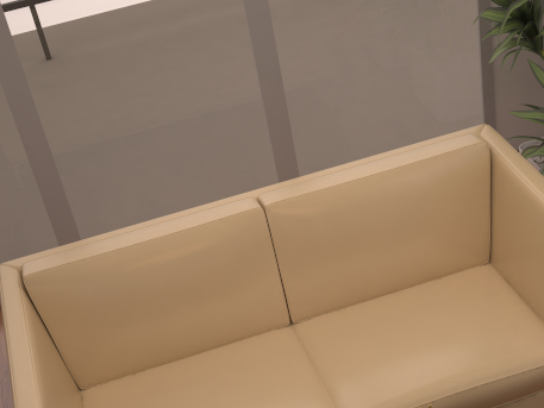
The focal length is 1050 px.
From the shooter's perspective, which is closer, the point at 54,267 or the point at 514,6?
the point at 54,267

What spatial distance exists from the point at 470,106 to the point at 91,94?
1739 millimetres

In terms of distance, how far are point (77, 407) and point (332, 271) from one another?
95 centimetres

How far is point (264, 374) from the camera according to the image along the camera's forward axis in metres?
3.39

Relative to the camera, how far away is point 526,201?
133 inches

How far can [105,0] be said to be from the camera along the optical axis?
4235mm

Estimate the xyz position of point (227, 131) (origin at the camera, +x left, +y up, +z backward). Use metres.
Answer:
(0.19, 0.31, -4.64)

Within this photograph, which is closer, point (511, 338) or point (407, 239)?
point (511, 338)

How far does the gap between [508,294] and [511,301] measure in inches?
1.9

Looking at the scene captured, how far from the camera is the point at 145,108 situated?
177 inches

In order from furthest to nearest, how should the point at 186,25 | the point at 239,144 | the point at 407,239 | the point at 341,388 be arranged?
the point at 239,144
the point at 186,25
the point at 407,239
the point at 341,388

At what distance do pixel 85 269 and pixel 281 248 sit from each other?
2.11ft

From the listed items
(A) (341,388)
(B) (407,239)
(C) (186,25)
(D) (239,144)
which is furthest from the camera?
(D) (239,144)

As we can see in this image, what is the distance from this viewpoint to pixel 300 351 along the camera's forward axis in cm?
348

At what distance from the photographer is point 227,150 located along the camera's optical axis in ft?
15.4

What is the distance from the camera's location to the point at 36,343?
10.3 feet

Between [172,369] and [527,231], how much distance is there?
1.26 metres

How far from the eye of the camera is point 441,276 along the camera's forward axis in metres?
3.68

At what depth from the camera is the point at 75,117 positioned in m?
4.43

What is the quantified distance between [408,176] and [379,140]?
1363 millimetres

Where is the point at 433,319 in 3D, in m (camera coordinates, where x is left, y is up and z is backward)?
(-0.54, -0.38, -3.47)

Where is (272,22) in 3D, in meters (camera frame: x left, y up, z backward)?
(0.00, 0.75, -4.46)

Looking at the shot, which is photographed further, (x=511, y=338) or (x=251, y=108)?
(x=251, y=108)
